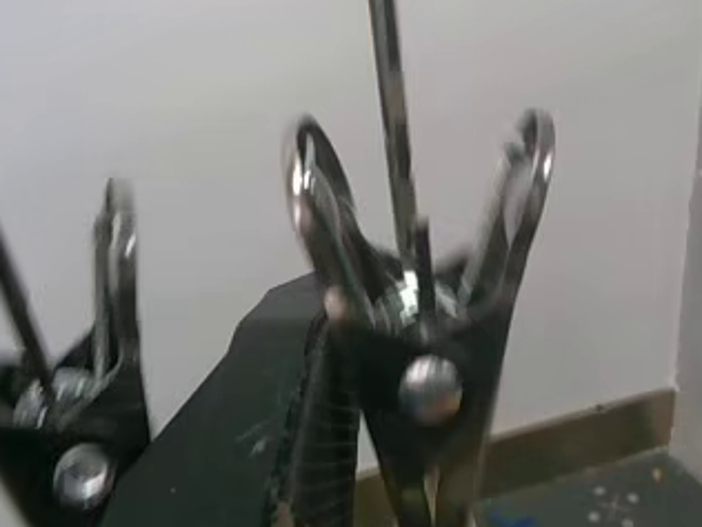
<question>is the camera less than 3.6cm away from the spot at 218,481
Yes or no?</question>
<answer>No.</answer>
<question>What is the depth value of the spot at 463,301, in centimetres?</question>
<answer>9.4cm.</answer>
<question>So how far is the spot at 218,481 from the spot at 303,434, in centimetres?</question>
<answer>0.8cm.</answer>
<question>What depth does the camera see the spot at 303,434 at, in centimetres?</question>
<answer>7.2cm.</answer>
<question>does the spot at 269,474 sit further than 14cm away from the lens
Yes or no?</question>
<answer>No.</answer>
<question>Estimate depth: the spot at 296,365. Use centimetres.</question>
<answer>7.8cm.</answer>
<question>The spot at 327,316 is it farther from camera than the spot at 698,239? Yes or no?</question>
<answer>No.</answer>
